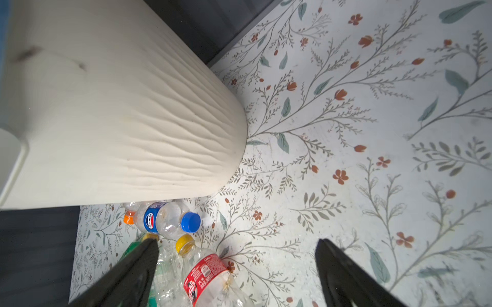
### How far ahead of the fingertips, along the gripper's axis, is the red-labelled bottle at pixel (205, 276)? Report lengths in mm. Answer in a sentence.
The forward offset of the red-labelled bottle at pixel (205, 276) from the gripper's fingertips along the tool axis is 76 mm.

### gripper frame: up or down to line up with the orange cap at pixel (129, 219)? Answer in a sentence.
In the end effector's frame, the vertical direction toward the orange cap at pixel (129, 219) is down.

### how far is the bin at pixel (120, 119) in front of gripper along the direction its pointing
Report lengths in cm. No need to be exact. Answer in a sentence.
The remaining forward travel before the fingers are even with the bin at pixel (120, 119) is 7 cm.

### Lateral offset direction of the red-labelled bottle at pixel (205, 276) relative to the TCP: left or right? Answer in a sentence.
To bring the tool in line with the red-labelled bottle at pixel (205, 276), nudge it left.

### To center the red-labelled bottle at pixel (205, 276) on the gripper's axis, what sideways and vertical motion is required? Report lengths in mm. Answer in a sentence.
In the gripper's own frame, pointing the fingers straight at the red-labelled bottle at pixel (205, 276) calls for a shift of 42 mm to the left and 164 mm down.

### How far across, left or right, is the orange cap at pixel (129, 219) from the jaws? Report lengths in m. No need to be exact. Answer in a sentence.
The arm's lateral step to align the jaws with the orange cap at pixel (129, 219) is 0.25 m to the left.

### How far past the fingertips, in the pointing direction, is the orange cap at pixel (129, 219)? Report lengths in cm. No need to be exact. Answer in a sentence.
Moving straight along its axis, the tool tip reaches the level of the orange cap at pixel (129, 219) after 23 cm.

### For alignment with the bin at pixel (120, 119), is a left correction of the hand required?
Yes

